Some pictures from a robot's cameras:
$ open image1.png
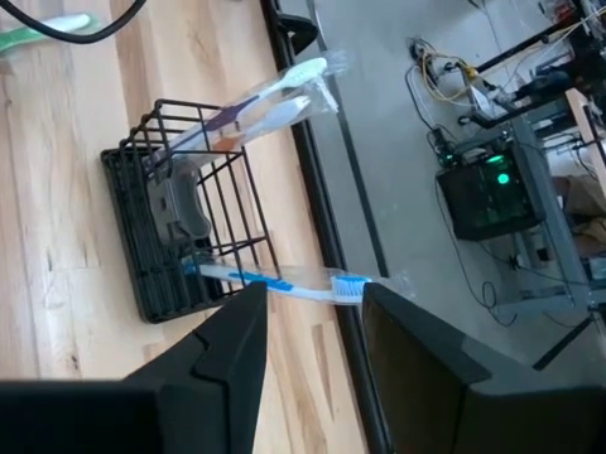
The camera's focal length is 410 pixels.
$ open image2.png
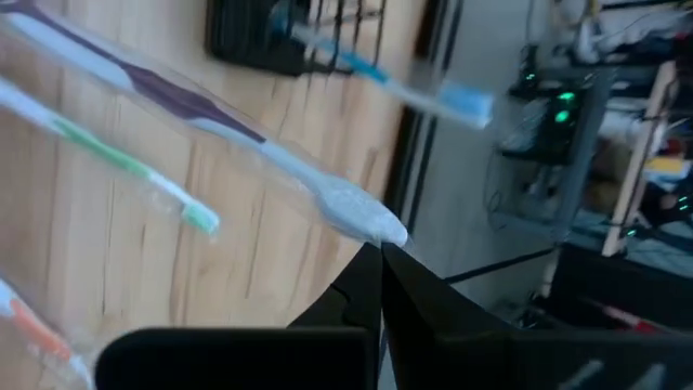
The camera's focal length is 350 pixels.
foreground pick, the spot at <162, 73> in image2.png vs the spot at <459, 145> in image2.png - the spot at <162, 73> in image2.png
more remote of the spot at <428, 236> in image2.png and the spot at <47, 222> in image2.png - the spot at <428, 236> in image2.png
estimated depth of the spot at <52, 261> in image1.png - 0.30 metres
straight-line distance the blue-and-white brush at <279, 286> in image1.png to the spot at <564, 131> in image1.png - 3.12 metres
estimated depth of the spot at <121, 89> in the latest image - 0.22 metres
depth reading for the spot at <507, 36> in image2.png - 2.40 metres
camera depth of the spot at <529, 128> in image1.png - 2.85 metres
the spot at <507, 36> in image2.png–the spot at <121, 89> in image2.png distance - 2.71 metres
